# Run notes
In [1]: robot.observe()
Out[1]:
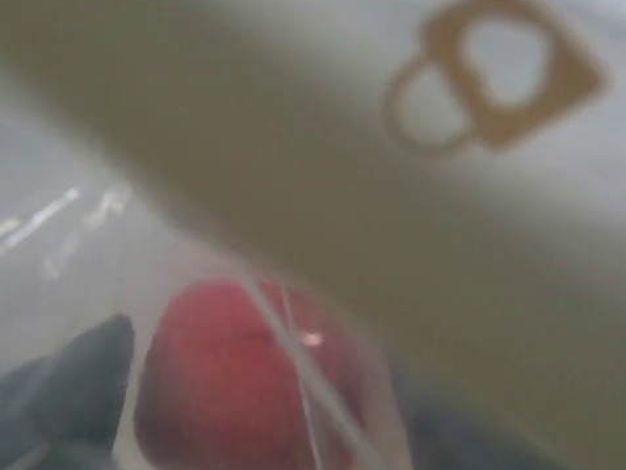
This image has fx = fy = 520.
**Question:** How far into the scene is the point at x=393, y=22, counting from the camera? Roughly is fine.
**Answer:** 205 millimetres

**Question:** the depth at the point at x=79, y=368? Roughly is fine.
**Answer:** 103 millimetres

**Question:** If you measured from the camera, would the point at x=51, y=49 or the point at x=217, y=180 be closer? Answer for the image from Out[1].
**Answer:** the point at x=217, y=180

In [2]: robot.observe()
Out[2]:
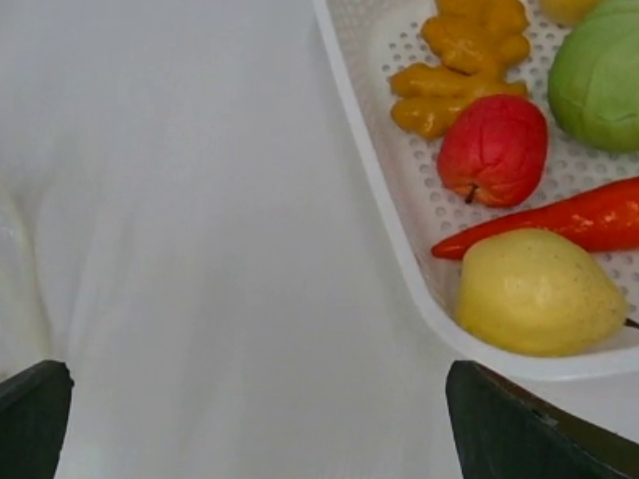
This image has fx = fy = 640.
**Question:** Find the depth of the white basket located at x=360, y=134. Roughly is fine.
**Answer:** 385 millimetres

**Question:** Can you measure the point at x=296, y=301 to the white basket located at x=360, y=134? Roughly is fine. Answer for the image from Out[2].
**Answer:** 125 millimetres

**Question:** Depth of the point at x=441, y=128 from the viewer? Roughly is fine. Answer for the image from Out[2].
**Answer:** 452 millimetres

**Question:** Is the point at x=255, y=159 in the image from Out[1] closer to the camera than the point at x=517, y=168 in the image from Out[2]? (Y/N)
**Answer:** Y

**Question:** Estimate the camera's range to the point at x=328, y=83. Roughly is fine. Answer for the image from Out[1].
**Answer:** 205 millimetres

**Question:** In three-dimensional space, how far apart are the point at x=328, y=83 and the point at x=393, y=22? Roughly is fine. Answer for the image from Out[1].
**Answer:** 34 millimetres

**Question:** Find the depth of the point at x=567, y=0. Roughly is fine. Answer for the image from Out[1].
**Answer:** 191 millimetres

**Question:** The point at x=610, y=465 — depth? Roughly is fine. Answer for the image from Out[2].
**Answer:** 87 millimetres

